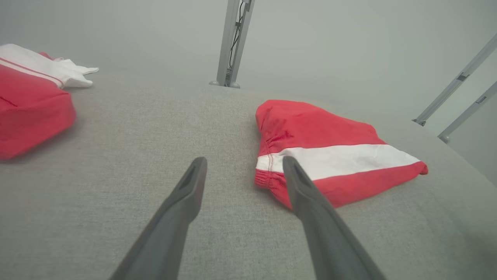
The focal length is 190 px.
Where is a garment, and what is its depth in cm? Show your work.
Position in the image: (322, 135)
Edge pixels: (340, 206), (342, 117)
Apparent size = √((342 − 340)² + (206 − 117)²) = 89 px
True size ≈ 11.6 cm
Depth = focal length × true size / apparent size = 190 × 11.6 / 89 = 24.8 cm
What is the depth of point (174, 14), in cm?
50.5
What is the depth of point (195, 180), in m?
0.085
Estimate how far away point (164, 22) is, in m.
0.515
